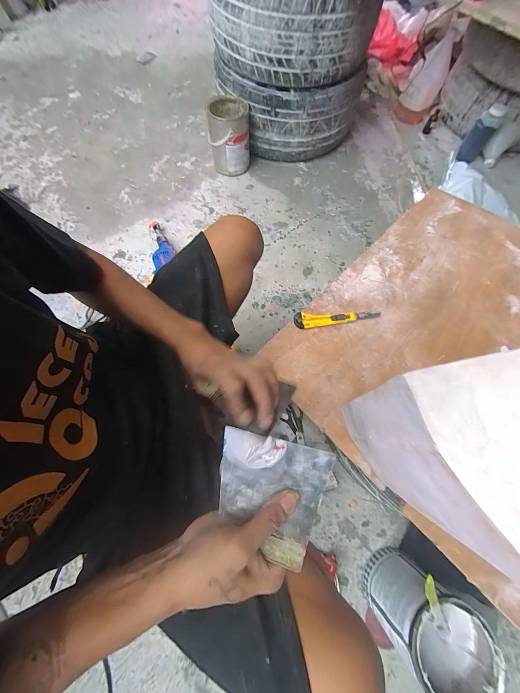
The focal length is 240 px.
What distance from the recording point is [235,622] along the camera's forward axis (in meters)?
0.258

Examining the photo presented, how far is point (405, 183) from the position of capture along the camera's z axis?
1075mm

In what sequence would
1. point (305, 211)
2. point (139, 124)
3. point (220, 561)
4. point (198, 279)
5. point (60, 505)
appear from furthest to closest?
point (139, 124)
point (305, 211)
point (198, 279)
point (60, 505)
point (220, 561)

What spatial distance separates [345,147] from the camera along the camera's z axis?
1.176 meters

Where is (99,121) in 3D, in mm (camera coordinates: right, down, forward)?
(-772, -1082, 1149)

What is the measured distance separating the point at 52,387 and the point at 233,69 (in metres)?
1.261

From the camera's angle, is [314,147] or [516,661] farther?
[314,147]

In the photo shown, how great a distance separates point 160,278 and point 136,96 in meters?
1.504

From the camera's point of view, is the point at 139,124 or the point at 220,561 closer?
the point at 220,561

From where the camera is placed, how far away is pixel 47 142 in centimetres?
111.3

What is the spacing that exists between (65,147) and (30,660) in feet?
5.379

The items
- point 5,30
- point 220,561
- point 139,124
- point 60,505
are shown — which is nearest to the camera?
point 220,561

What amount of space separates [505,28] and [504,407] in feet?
4.949

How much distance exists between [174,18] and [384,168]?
5.380 feet

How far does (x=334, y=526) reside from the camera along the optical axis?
655 mm

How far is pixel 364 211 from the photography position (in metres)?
1.056

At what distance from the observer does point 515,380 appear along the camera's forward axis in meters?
0.144

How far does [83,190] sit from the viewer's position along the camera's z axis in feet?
3.357

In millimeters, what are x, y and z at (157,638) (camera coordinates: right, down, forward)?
(-243, 688, 565)

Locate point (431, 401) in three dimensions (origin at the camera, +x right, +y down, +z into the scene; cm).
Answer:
(10.6, 3.4, 14.9)

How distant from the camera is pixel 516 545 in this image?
124 mm

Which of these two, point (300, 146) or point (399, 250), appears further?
point (300, 146)
